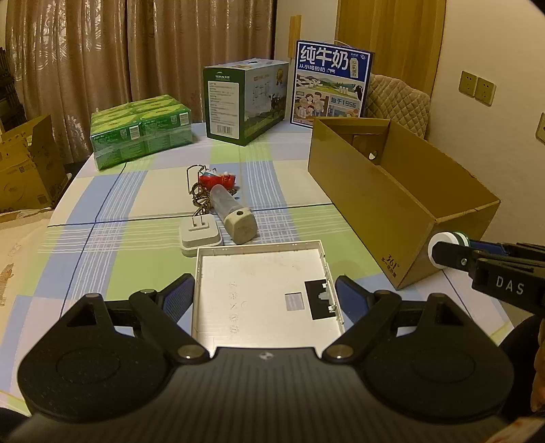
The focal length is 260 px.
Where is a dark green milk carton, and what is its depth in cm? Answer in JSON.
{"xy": [244, 102], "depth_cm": 56.6}
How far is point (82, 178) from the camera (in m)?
0.504
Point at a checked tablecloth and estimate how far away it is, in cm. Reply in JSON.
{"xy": [102, 204], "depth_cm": 43.7}
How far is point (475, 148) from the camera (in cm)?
68.6
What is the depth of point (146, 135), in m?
0.554
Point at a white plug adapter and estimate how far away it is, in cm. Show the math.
Location: (200, 235)
Edge pixels: (180, 243), (217, 226)
Span in the image = sqrt((217 - 180)^2 + (243 - 226)^2) = 41 px
True span: about 6.1 cm
Distance = focal length * true span / span in the image = 260 * 6.1 / 41 = 38.7 cm
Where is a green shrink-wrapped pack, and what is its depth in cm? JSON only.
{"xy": [141, 130], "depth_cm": 53.9}
